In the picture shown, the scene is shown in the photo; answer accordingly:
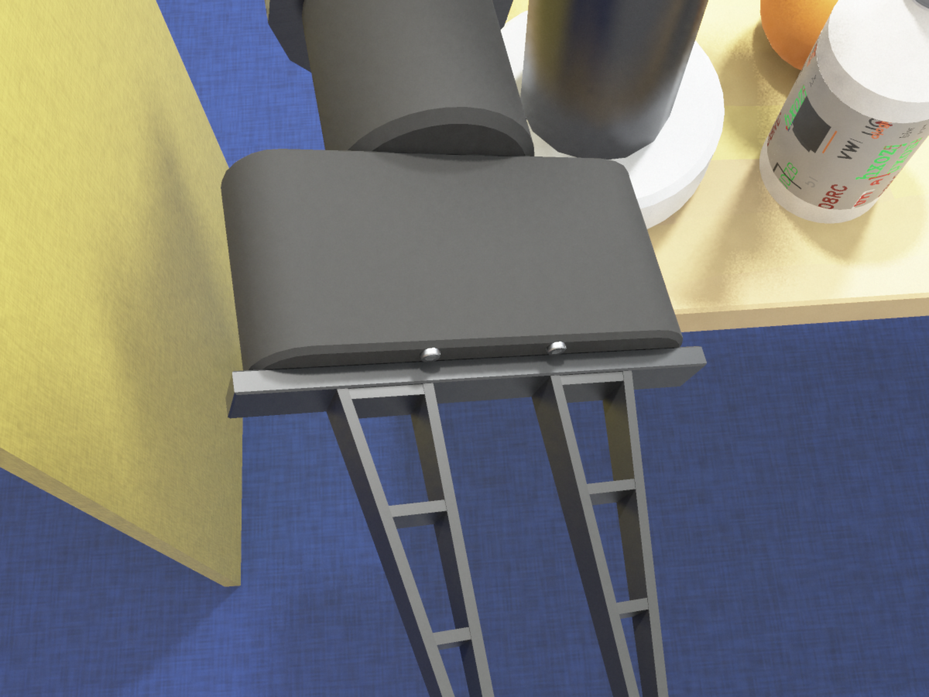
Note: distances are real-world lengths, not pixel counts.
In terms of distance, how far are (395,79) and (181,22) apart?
1.418 metres

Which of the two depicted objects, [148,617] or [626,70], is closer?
[626,70]

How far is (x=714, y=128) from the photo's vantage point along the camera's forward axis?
489 millimetres

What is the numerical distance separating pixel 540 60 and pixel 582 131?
0.142 ft

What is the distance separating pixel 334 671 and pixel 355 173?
40.92 inches

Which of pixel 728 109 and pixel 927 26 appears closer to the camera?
pixel 927 26

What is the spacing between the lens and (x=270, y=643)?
119.1cm

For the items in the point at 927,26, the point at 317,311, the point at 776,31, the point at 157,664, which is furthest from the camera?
the point at 157,664

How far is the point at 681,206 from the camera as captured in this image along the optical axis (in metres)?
0.507

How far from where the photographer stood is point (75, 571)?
48.13 inches

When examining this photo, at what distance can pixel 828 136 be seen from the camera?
0.449 meters

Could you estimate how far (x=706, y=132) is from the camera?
489mm

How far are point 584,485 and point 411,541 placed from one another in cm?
102.5

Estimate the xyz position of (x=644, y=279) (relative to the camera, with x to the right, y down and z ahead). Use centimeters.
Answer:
(4.9, -1.8, 26.0)

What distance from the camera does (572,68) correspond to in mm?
422

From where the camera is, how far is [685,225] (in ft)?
1.670

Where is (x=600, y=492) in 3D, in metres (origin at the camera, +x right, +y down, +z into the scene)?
(0.033, 0.035, 0.237)

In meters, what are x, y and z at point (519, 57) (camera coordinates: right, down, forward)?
(0.029, -0.152, 0.505)

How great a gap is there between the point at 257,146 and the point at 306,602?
67.4 cm

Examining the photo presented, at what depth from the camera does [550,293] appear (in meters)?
0.248

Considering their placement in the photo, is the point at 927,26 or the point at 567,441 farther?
the point at 927,26

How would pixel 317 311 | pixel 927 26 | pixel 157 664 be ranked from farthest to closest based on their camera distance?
pixel 157 664 → pixel 927 26 → pixel 317 311
